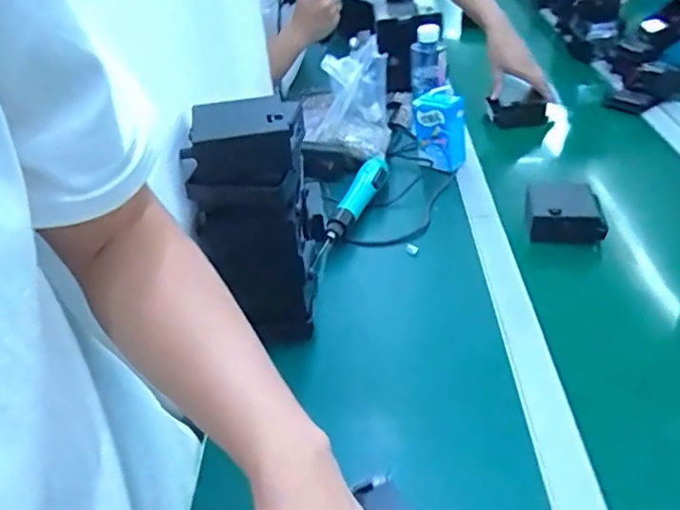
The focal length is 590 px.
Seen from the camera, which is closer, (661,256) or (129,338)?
(129,338)

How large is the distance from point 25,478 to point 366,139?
0.740 m

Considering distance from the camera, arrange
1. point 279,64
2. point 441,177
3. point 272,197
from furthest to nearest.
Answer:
point 279,64, point 441,177, point 272,197

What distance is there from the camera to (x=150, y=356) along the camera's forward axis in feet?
1.190

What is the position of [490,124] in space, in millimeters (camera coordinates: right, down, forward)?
(278, -241, 1094)

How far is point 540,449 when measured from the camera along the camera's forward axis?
529 mm

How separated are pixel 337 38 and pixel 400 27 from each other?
0.901 ft

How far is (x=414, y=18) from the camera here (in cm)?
114.1

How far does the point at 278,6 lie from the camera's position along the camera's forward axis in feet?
3.738

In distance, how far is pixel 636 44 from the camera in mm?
1263

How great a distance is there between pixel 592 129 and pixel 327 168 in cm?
63.3

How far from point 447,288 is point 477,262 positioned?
5.1cm

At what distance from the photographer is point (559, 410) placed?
0.564 m

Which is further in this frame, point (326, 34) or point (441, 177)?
point (326, 34)

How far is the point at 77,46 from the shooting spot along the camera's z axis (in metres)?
0.250

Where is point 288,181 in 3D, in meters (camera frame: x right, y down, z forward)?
(-0.048, -0.069, 0.552)

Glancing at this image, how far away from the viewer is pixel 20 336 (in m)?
0.254

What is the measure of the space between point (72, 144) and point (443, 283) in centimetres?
53.1

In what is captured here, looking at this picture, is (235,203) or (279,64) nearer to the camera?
(235,203)

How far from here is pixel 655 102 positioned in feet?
3.515

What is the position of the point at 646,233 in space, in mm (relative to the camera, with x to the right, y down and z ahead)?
(593, -41, 1149)

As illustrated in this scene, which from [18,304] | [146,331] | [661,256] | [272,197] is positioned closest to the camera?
[18,304]

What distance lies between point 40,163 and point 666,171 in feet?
3.492
